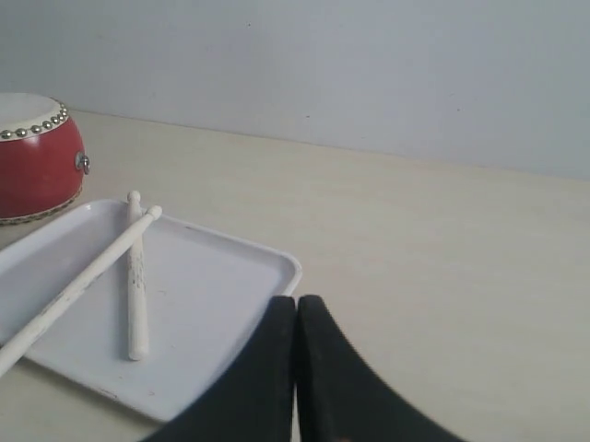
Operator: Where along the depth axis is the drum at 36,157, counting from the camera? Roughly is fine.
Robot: 45 cm.
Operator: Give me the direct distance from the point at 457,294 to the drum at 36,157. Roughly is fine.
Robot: 42 cm.
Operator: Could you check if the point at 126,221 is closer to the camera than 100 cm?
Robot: Yep.
